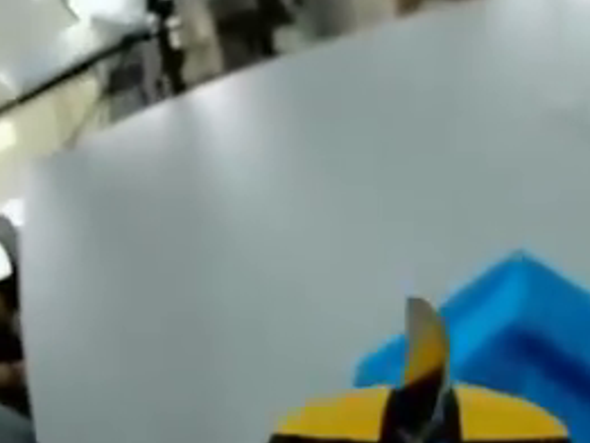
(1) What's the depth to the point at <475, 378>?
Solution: 25.7 centimetres
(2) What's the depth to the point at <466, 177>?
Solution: 41.6 centimetres
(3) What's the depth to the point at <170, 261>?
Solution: 41.8 centimetres
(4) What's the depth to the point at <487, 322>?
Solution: 26.3 centimetres
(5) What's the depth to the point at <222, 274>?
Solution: 39.0 centimetres
